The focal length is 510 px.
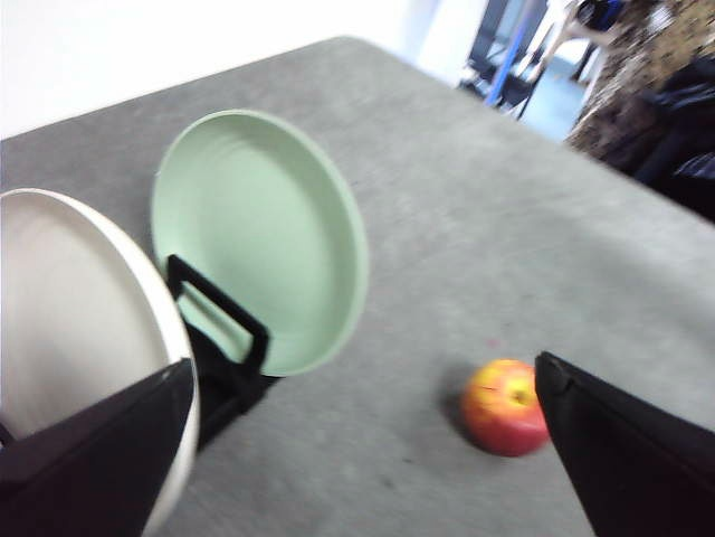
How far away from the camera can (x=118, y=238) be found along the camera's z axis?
0.271m

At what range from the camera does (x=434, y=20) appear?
1.212 meters

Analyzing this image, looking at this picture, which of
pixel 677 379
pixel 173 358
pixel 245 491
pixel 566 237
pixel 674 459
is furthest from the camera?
pixel 566 237

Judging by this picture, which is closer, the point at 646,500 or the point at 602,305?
the point at 646,500

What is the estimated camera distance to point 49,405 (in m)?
0.314

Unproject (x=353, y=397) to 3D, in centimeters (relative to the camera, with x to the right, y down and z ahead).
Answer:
(-1.1, 11.0, 43.5)

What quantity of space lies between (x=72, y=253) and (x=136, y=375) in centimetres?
8.2

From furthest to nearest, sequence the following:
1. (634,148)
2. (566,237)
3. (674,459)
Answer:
(634,148) > (566,237) > (674,459)

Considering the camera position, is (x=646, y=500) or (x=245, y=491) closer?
(x=646, y=500)

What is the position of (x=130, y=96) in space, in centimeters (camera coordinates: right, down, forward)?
(-30.3, -22.2, 65.6)

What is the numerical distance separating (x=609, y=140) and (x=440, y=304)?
1.238 m

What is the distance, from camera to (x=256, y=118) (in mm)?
349

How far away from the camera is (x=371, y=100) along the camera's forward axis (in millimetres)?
792

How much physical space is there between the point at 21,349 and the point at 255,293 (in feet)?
0.522

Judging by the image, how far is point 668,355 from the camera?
0.549 metres

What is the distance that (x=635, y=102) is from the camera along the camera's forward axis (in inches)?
56.07

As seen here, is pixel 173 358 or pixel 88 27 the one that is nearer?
pixel 173 358

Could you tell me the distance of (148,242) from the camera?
50.1 cm

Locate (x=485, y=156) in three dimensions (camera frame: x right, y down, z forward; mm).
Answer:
(176, -167, 748)

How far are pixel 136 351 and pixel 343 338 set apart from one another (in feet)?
0.436

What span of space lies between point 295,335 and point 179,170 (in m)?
0.158

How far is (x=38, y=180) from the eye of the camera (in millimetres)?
523

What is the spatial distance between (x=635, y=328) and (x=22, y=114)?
2.341 feet
